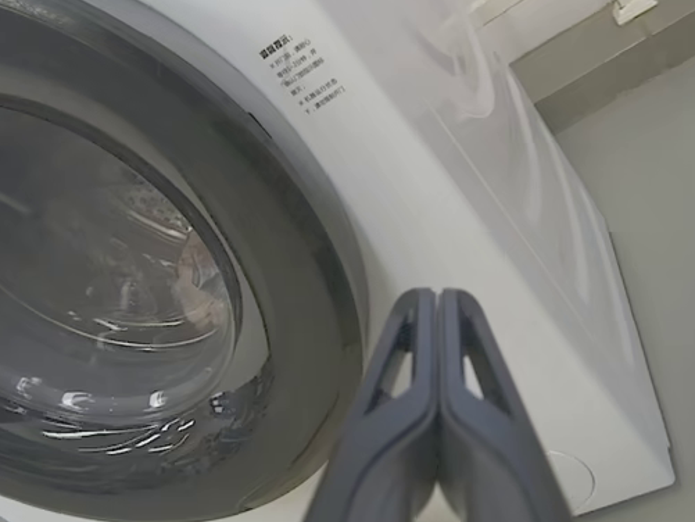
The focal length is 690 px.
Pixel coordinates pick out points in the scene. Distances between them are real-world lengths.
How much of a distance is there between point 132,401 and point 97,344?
0.194ft

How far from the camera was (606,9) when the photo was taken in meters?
1.102

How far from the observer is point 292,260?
0.403 meters

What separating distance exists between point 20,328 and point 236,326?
23.7 cm

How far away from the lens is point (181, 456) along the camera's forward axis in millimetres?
555

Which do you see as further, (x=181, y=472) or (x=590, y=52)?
(x=590, y=52)

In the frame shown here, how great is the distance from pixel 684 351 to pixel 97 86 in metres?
0.577

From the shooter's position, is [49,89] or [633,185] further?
[633,185]

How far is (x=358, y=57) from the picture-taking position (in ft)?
1.208

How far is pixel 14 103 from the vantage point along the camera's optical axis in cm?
40.2

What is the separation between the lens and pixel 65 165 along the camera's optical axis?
1.592 ft

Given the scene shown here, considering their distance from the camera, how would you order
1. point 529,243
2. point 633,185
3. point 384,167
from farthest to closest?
point 633,185 → point 529,243 → point 384,167

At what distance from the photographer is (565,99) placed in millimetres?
1061

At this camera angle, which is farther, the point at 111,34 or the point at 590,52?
the point at 590,52

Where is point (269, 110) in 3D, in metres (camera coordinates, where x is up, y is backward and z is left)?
(0.086, -0.387, 0.043)

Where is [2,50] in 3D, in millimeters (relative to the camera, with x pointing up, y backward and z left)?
(112, -368, 183)

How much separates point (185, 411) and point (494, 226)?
0.937 feet

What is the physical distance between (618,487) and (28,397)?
490 mm

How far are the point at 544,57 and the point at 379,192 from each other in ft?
2.777

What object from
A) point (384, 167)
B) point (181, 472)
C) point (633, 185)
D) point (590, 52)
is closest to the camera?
point (384, 167)

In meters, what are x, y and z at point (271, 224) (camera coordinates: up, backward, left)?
(0.021, -0.392, 0.042)

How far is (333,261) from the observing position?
0.402 m

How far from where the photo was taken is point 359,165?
0.407 metres
